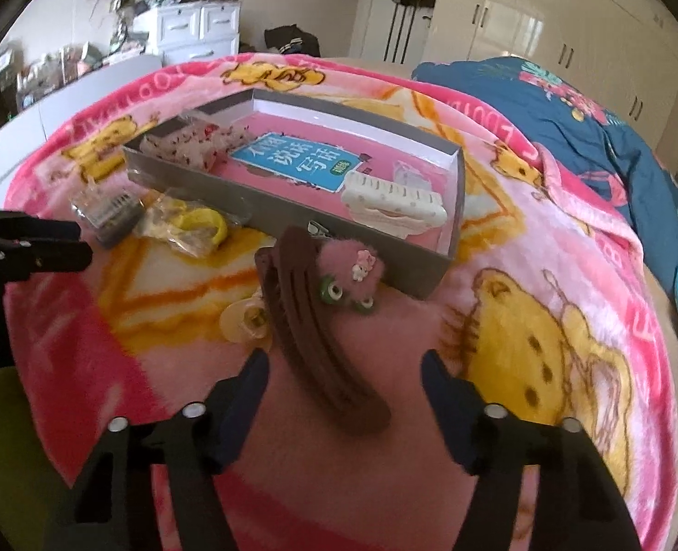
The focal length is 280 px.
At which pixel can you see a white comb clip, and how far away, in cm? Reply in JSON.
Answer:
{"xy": [394, 202], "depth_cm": 18.6}

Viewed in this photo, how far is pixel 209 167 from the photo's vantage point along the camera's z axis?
0.680 feet

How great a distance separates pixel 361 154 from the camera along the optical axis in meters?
0.300

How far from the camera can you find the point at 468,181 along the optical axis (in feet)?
1.038

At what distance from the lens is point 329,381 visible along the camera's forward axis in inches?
4.83

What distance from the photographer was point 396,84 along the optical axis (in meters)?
0.494

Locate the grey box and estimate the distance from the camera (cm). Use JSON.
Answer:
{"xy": [275, 207], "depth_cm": 17.1}

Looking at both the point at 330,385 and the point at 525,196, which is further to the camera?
the point at 525,196

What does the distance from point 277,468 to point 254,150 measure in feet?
0.913

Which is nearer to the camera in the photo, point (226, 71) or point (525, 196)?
point (525, 196)

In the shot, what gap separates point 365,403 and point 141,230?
0.631 ft

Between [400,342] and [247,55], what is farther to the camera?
[247,55]

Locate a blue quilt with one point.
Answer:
(602, 133)

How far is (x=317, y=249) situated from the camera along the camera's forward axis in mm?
151

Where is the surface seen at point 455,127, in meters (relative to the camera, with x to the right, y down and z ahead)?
(0.209, -0.270, 0.432)

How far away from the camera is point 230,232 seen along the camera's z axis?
0.189 m

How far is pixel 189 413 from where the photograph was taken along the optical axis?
0.219 feet

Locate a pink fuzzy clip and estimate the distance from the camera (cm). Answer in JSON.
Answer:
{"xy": [348, 269], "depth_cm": 14.8}

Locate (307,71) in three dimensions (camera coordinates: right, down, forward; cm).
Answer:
(-7.5, -46.5, 51.8)

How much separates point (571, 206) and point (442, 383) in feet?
1.425

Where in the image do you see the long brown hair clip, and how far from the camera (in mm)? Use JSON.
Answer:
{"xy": [321, 340], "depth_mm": 135}

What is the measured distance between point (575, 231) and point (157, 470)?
0.466 metres
